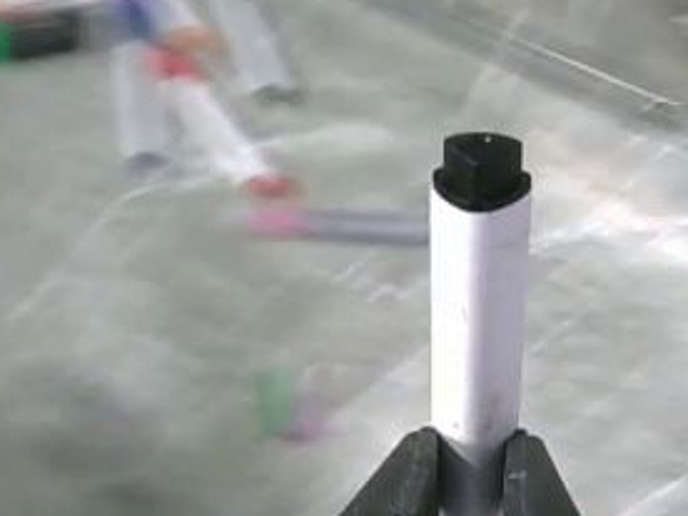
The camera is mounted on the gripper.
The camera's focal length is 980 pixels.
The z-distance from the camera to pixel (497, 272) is 127 millimetres.
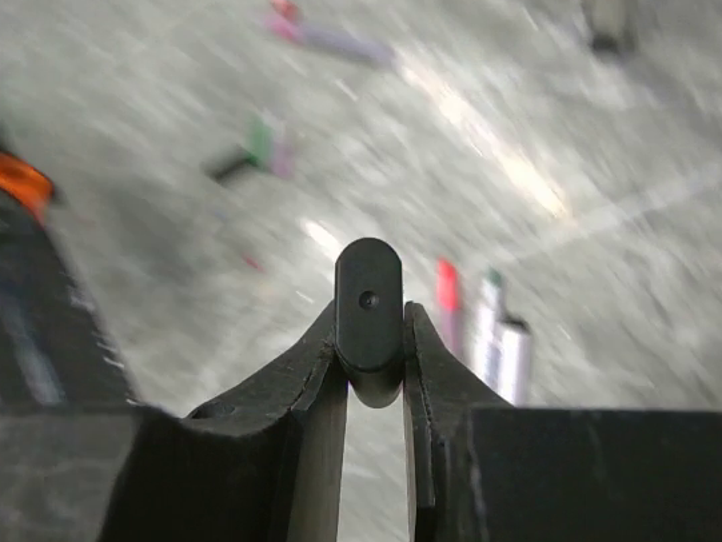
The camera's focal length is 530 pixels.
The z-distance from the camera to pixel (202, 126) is 393 millimetres.
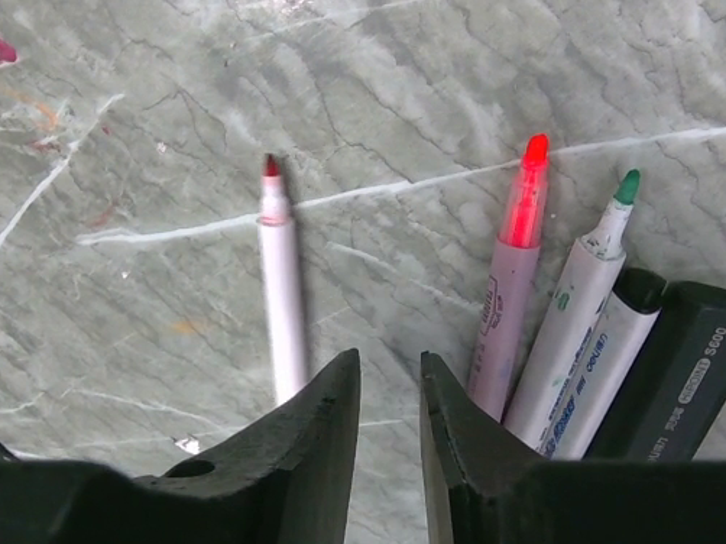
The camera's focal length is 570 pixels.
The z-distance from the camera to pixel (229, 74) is 140 millimetres.
